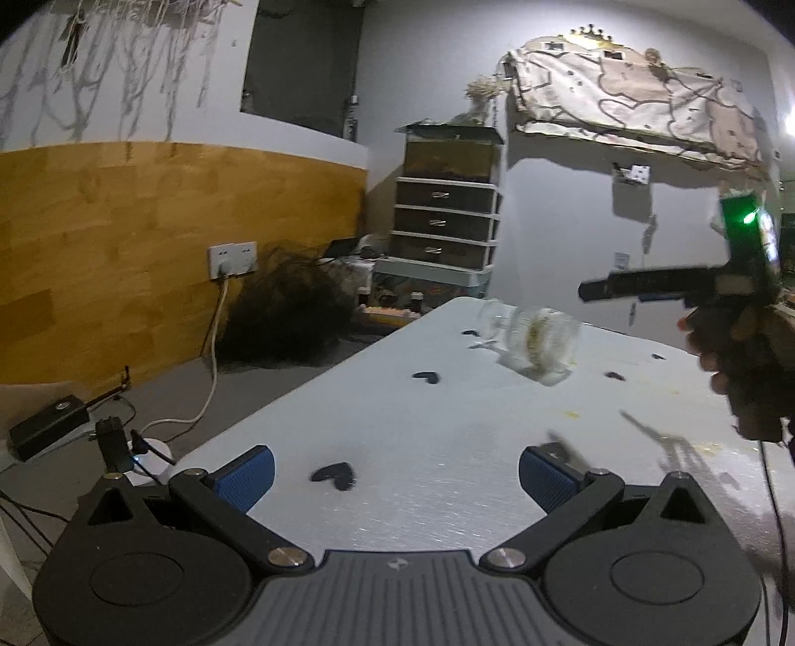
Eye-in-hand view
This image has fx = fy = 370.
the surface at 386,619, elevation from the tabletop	11.4 cm
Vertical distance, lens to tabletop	16.4 cm
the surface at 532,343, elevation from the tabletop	3.7 cm
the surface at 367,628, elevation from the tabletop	11.4 cm
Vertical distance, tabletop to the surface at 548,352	2.9 cm
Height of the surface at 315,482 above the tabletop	0.0 cm
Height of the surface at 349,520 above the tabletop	0.0 cm
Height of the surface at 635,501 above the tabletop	10.8 cm
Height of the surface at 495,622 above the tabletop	11.4 cm
